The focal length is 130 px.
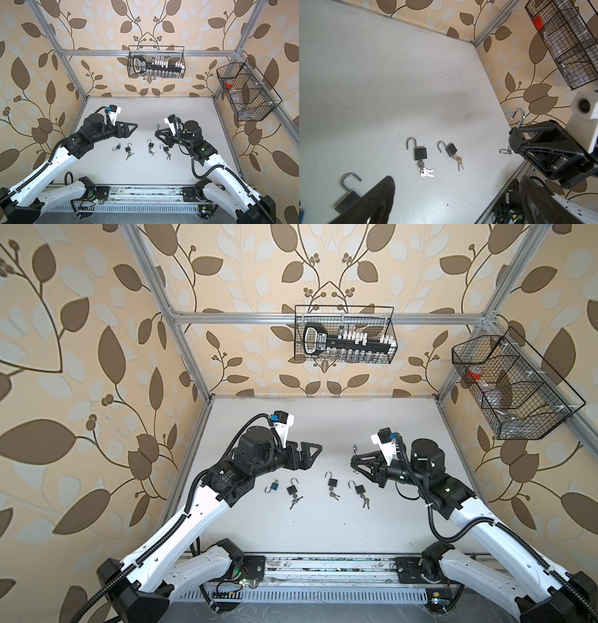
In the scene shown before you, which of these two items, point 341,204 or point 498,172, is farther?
point 498,172

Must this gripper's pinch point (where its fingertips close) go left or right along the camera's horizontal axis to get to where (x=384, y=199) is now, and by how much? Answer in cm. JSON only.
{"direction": "left", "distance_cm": 4.8}

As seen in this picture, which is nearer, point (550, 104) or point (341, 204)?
point (341, 204)

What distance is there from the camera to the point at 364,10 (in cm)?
44.0

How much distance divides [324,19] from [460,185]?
0.568 metres

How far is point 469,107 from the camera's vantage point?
1.782 feet

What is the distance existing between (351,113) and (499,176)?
0.525 m

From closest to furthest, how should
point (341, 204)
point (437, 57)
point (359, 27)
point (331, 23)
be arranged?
point (341, 204) < point (331, 23) < point (359, 27) < point (437, 57)

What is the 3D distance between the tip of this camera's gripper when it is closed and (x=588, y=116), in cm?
20.4

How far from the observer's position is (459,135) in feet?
1.500

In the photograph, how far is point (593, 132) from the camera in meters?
0.165

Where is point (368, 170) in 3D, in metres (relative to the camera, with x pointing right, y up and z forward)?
(-0.172, -0.118, 0.285)

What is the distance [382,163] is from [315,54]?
0.282 m

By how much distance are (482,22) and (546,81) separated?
0.455 metres

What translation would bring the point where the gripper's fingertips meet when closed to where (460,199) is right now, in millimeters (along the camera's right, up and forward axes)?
(31, -194, 276)

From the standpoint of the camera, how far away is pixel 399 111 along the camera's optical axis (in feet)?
1.213

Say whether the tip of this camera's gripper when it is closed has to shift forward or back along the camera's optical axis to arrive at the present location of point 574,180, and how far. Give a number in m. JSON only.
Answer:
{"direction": "forward", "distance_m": 0.083}

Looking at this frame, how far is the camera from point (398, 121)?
0.357 m

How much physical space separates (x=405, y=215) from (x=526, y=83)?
2.372 feet

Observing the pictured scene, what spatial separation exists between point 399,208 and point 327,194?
5.23 inches

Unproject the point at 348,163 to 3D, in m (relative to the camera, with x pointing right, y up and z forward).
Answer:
(-0.203, -0.099, 0.273)

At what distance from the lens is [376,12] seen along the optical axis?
1.524 feet

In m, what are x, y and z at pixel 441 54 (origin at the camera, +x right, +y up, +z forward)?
(-0.028, 0.242, 0.567)

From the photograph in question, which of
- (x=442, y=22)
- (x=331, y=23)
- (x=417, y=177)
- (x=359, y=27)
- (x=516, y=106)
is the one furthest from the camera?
(x=516, y=106)

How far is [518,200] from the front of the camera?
41.6cm

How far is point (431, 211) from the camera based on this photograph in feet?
1.050

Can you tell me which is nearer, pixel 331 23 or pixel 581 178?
pixel 581 178
